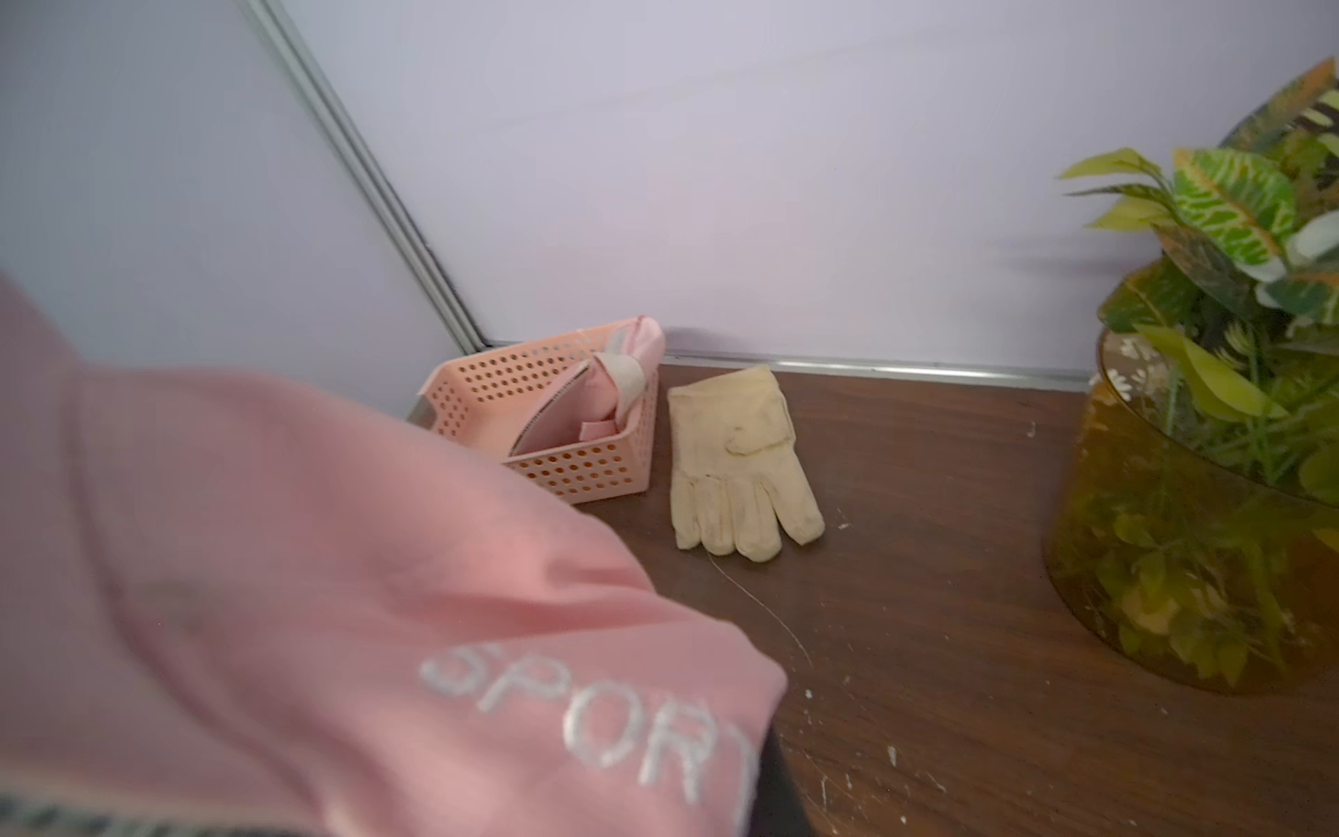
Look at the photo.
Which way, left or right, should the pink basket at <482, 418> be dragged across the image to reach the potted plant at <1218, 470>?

right

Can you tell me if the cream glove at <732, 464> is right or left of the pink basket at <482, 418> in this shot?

right

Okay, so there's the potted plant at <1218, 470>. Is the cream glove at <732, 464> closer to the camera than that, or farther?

farther

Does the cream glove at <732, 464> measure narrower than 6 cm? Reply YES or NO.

NO

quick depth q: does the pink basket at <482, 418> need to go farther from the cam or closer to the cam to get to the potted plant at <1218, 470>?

closer

